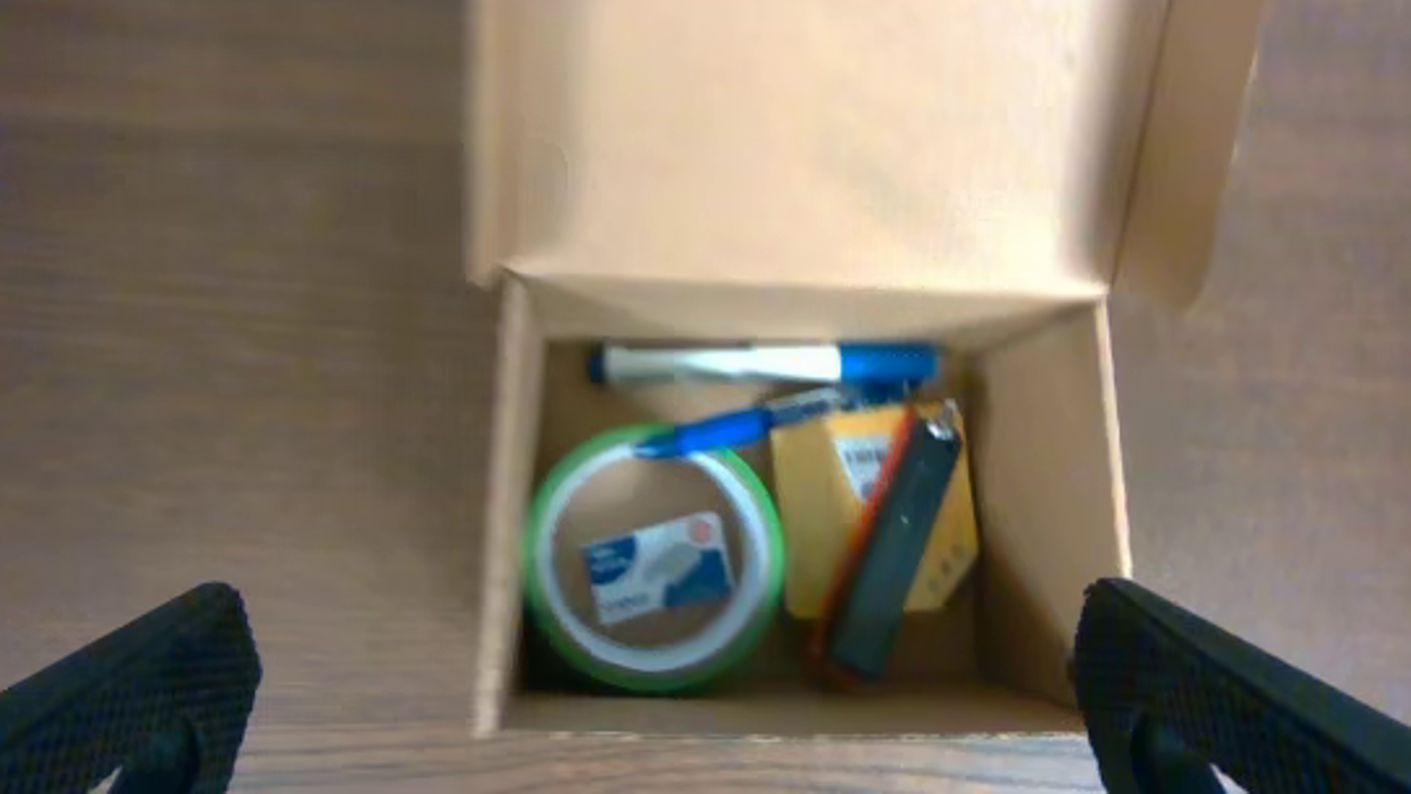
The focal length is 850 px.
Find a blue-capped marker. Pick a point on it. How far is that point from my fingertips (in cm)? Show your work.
Where the fingertips would meet: pixel (667, 626), depth ≈ 9.5 cm
Blue-capped marker: pixel (834, 363), depth ≈ 33.8 cm
Forward = object depth − fingertip depth = 33.8 − 9.5 = 24.3 cm
Right of the fingertips ≈ 6.4 cm
Down from the fingertips ≈ -1.9 cm
Straight-line distance = √(forward² + right² + down²) = √(24.3² + 6.4² + (-1.9)²) = 25.2 cm
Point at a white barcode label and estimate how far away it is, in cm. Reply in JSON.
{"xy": [863, 451], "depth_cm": 34.1}
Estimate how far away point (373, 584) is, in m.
0.333
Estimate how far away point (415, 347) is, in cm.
35.6
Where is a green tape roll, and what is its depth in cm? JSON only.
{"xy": [670, 667], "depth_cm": 28.6}
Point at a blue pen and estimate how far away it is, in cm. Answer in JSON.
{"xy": [740, 428], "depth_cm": 31.3}
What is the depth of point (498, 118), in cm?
23.5
